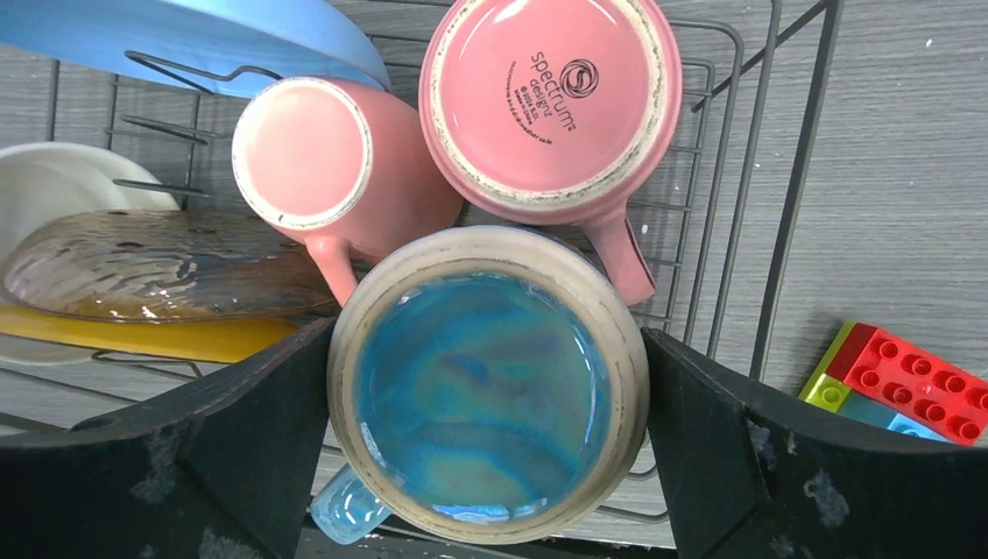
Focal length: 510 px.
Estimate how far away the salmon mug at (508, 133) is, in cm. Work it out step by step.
Actual span ≈ 8.0 cm
Opposite edges: (422, 121), (662, 155)
Span in pixels = √((662 − 422)² + (155 − 121)²) = 242 px
Depth = focal length × actual span / span in pixels = 510 × 8.0 / 242 = 16.9 cm
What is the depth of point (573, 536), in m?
0.307
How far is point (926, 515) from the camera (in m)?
0.053
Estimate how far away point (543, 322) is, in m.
0.121
